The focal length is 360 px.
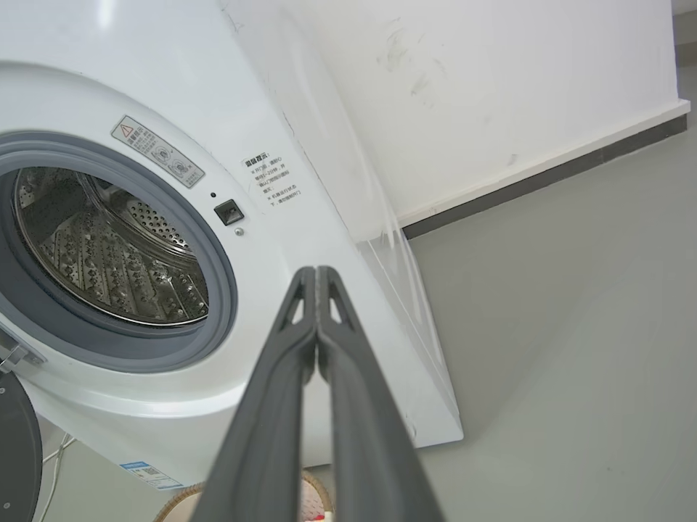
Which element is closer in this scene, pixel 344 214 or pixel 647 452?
pixel 344 214

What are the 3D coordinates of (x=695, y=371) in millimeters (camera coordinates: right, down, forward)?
(463, 148, 505)

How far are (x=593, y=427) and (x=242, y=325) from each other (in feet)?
1.610

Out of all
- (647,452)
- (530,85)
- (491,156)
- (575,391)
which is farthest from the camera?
(491,156)

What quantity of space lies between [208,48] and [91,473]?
1.124 meters

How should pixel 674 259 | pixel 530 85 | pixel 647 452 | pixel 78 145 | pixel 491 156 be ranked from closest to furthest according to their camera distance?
pixel 78 145 → pixel 647 452 → pixel 674 259 → pixel 530 85 → pixel 491 156

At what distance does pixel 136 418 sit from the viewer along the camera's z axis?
52.6cm

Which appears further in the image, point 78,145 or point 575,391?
point 575,391

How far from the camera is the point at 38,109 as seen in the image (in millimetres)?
278

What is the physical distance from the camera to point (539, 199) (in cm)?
91.9

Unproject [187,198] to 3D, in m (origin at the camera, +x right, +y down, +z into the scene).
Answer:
(-0.156, -0.061, 0.332)

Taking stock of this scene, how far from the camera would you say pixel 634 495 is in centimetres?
43.5

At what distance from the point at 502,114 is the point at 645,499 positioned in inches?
29.20

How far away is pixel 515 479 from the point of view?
0.498m

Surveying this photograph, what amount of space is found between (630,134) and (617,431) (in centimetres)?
69.0

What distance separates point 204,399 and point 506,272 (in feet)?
2.103

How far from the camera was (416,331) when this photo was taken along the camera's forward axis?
1.575 feet

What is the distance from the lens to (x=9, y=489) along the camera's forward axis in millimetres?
419

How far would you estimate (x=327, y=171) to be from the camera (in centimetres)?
34.6

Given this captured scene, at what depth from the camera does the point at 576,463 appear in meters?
0.485

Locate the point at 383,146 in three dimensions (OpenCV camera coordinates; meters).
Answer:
(0.084, -0.285, 0.893)

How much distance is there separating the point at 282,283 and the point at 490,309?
50.7 cm

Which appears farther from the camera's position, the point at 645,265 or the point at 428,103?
the point at 428,103
